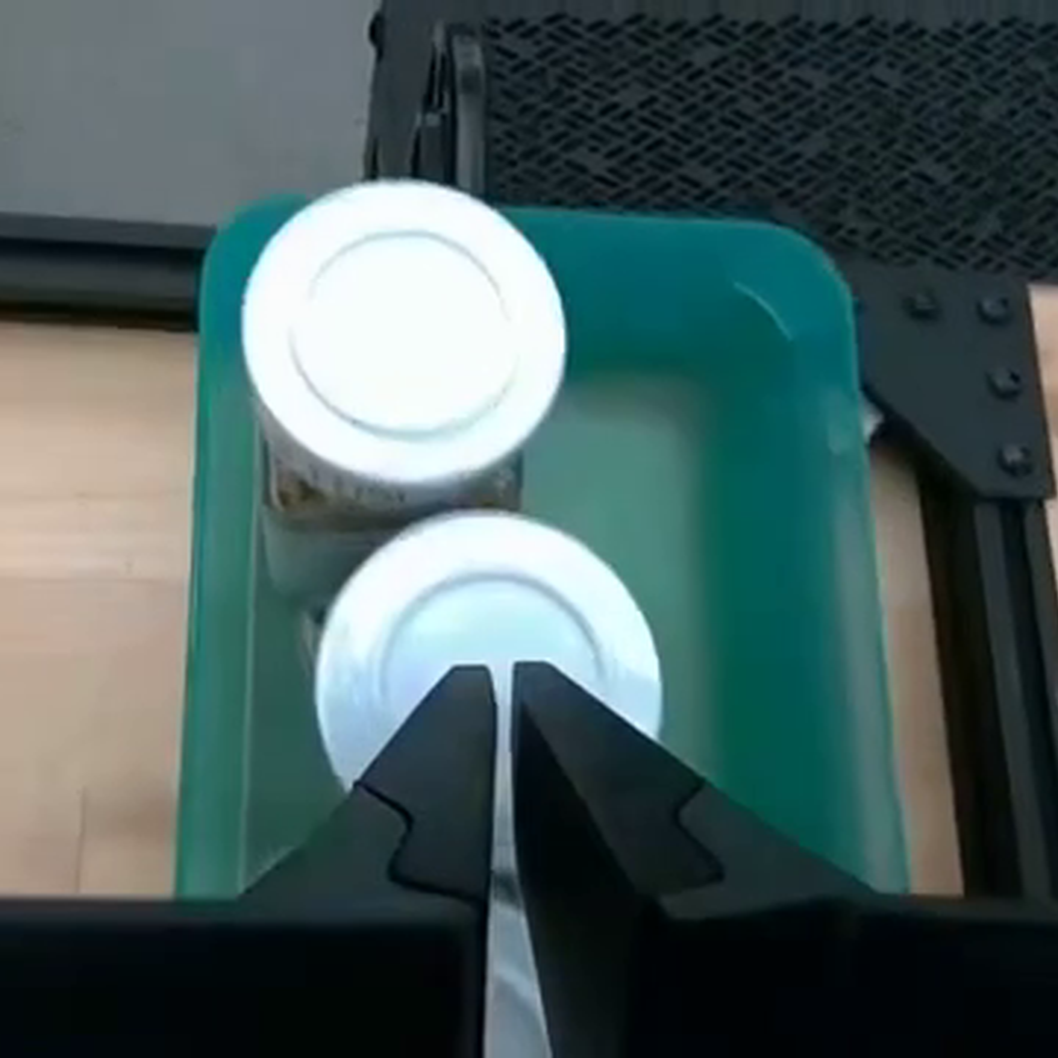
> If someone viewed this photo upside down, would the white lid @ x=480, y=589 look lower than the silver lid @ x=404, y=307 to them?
No
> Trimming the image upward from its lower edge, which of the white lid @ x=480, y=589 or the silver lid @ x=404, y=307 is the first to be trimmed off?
The white lid
